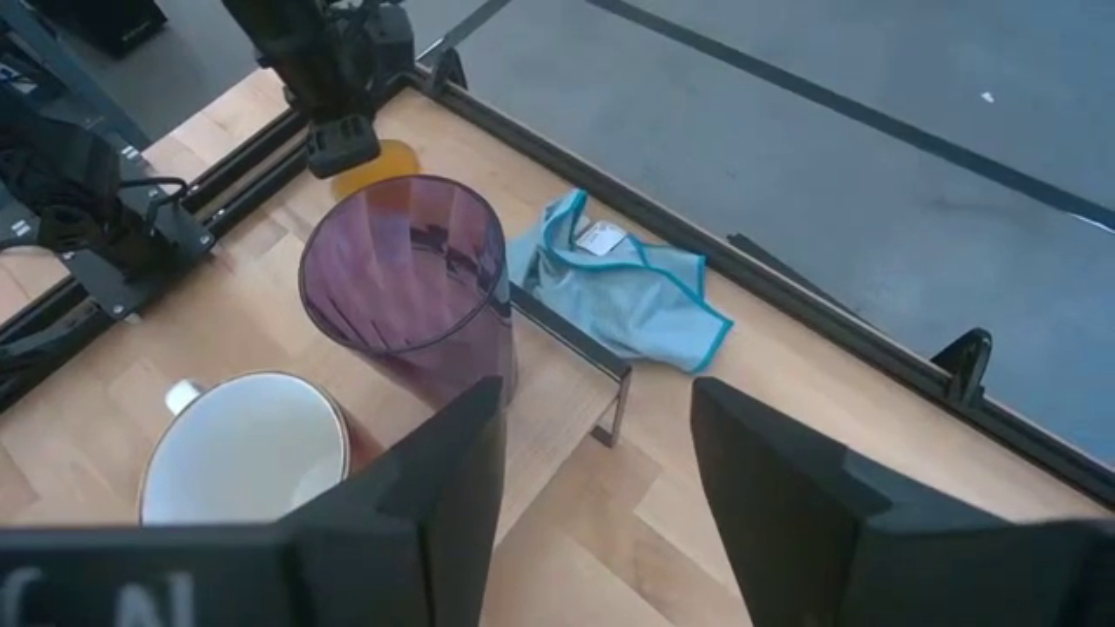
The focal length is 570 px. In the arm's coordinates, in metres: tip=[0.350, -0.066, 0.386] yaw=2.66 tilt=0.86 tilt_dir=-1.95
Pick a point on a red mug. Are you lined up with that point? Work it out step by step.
Red mug: at (244, 471)
Where the gripper would land, going straight down: (628, 572)
Offset right in the picture ≈ -0.164 m
Offset up in the picture ≈ 0.022 m
Picture right, in the arm's axes = (cos(yaw), sin(yaw)) = (cos(2.66), sin(2.66)) = (-0.886, 0.463)
Picture up, in the arm's axes = (-sin(yaw), cos(yaw)) = (-0.463, -0.886)
Move = offset right × picture right + offset up × picture up = -0.164 × (-0.886, 0.463) + 0.022 × (-0.463, -0.886) = (0.135, -0.095) m
Goal = tip + move = (0.350, -0.066) + (0.135, -0.095) = (0.485, -0.161) m
Length of the move = √(0.135² + (-0.095)²) = 0.165 m
Lined up (within 0.02 m)? 0.165 ≥ 0.02, so no
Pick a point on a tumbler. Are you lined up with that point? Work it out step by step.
Tumbler: at (410, 277)
Where the gripper would land, going straight down: (628, 572)
Offset right in the picture ≈ -0.112 m
Offset up in the picture ≈ 0.135 m
Picture right, in the arm's axes = (cos(yaw), sin(yaw)) = (cos(2.66), sin(2.66)) = (-0.886, 0.463)
Picture up, in the arm's axes = (-sin(yaw), cos(yaw)) = (-0.463, -0.886)
Move = offset right × picture right + offset up × picture up = -0.112 × (-0.886, 0.463) + 0.135 × (-0.463, -0.886) = (0.037, -0.171) m
Goal = tip + move = (0.350, -0.066) + (0.037, -0.171) = (0.387, -0.237) m
Length of the move = √(0.037² + (-0.171)²) = 0.175 m
Lined up (within 0.02 m)? 0.175 ≥ 0.02, so no
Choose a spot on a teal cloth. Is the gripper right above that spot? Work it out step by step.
Teal cloth: at (636, 298)
Where the gripper would land, going straight down: (628, 572)
Offset right in the picture ≈ 0.021 m
Offset up in the picture ≈ 0.238 m
Picture right, in the arm's axes = (cos(yaw), sin(yaw)) = (cos(2.66), sin(2.66)) = (-0.886, 0.463)
Picture up, in the arm's axes = (-sin(yaw), cos(yaw)) = (-0.463, -0.886)
Move = offset right × picture right + offset up × picture up = 0.021 × (-0.886, 0.463) + 0.238 × (-0.463, -0.886) = (-0.129, -0.201) m
Goal = tip + move = (0.350, -0.066) + (-0.129, -0.201) = (0.221, -0.267) m
Length of the move = √((-0.129)² + (-0.201)²) = 0.239 m
Lined up (within 0.02 m)? 0.239 ≥ 0.02, so no
